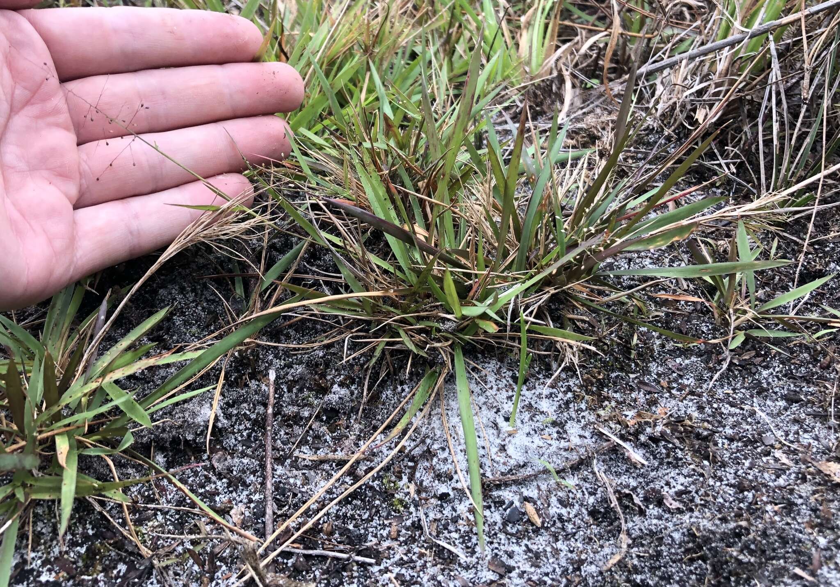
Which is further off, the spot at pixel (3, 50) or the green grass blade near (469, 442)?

spot at pixel (3, 50)

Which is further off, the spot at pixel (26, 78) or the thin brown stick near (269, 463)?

spot at pixel (26, 78)

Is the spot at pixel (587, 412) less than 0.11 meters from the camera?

no

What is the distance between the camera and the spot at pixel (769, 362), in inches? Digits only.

9.9

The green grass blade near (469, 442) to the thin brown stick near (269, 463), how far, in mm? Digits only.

71

